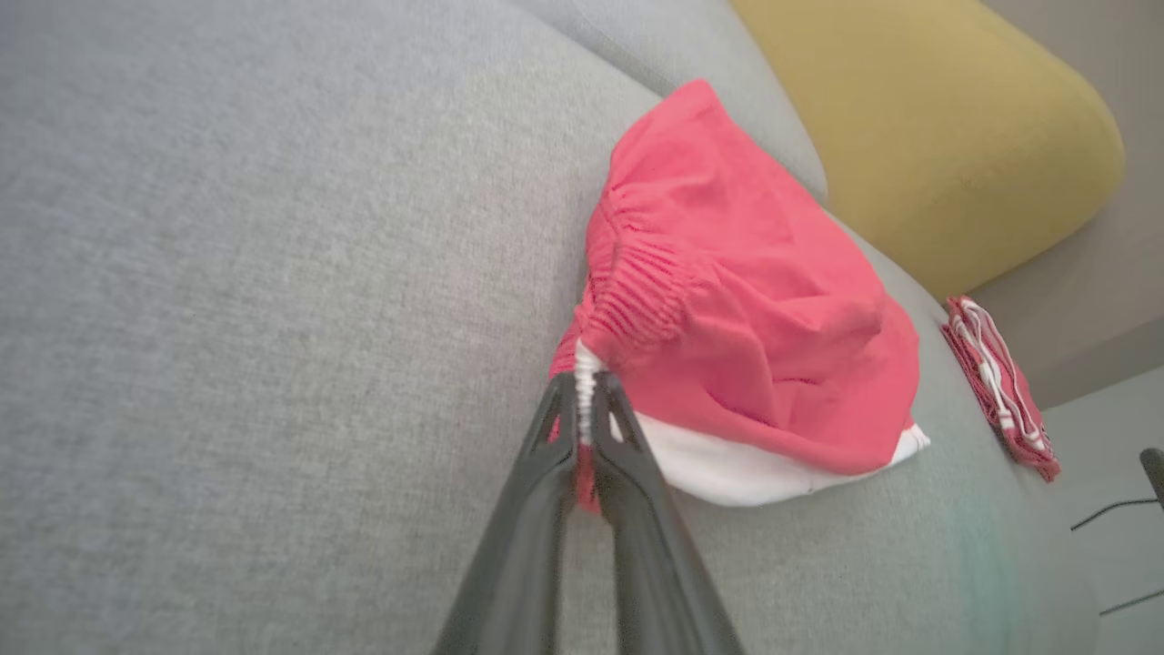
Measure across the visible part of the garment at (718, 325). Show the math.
Real size: about 16.6 cm
Opposite edges: (601, 198), (857, 477)
Size in the image = sqrt((857 - 601)^2 + (477 - 198)^2) = 379 px
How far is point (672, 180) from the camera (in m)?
0.18
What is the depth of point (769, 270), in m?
0.20
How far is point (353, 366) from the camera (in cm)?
12.7
